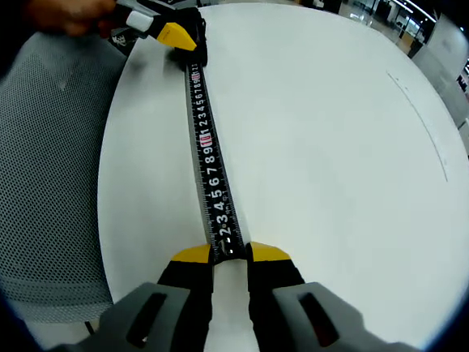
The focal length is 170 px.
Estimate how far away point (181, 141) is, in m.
0.168
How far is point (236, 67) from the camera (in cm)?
21.6
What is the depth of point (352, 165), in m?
0.152
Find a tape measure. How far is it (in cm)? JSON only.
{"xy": [219, 214], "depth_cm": 12.4}
